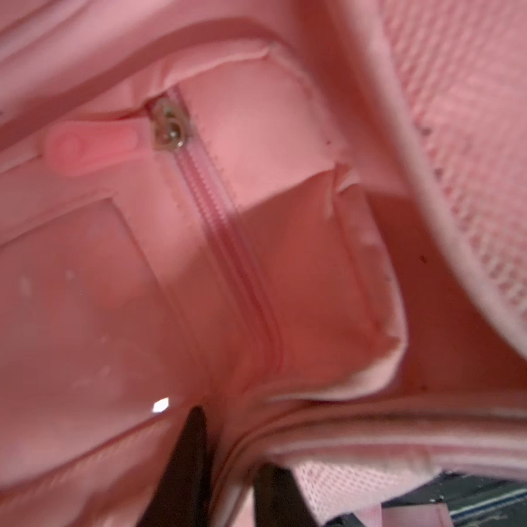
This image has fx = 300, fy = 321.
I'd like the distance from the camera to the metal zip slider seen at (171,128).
about 7.3 centimetres
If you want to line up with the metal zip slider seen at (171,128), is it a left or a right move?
left
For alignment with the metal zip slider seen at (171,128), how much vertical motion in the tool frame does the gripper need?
8.1 centimetres up
